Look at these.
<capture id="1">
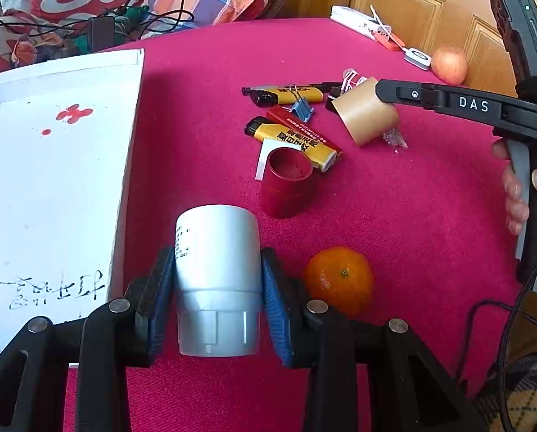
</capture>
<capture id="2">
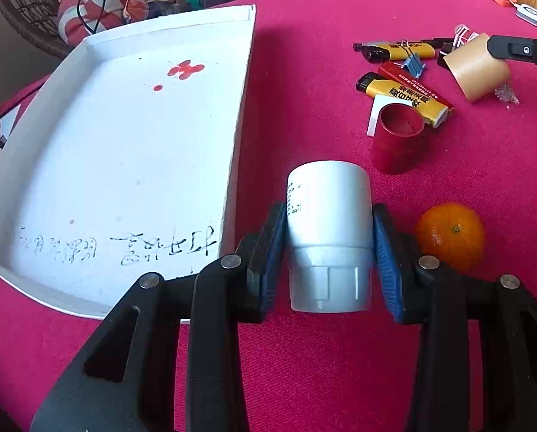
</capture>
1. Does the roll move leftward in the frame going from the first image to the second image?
No.
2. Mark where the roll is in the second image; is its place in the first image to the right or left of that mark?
Left.
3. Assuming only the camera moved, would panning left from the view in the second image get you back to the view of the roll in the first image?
No.
